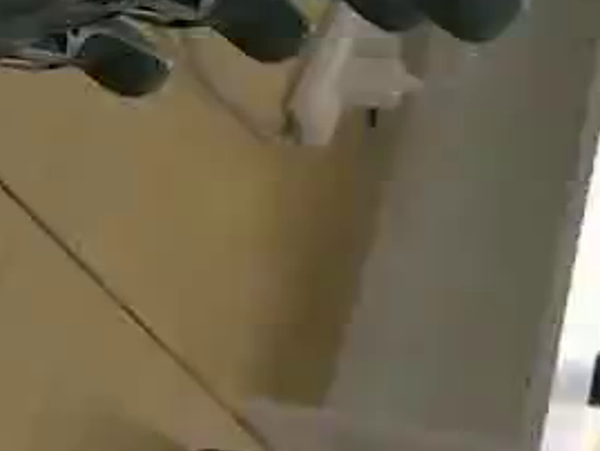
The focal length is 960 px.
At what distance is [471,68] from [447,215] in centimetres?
13.7

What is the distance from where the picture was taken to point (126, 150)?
561mm

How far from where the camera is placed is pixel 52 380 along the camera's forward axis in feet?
1.725

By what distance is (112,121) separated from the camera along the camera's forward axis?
549mm

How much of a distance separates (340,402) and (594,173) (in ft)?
0.857

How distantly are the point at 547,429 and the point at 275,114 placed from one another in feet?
0.936

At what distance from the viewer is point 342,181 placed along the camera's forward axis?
2.533 feet

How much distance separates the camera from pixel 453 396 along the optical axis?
71.8cm

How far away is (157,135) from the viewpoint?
22.97 inches

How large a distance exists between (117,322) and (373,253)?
11.54 inches

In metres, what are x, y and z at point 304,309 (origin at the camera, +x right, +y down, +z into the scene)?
(0.003, 0.065, 0.739)

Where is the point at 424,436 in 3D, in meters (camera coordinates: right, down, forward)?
(0.083, 0.141, 0.636)

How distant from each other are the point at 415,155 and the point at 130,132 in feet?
1.079

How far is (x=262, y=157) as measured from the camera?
2.223 feet

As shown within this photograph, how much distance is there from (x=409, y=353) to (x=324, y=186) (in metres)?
0.147

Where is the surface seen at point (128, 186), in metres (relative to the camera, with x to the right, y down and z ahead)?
(-0.101, -0.023, 0.563)

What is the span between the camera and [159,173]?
1.923ft

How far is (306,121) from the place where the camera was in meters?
0.701
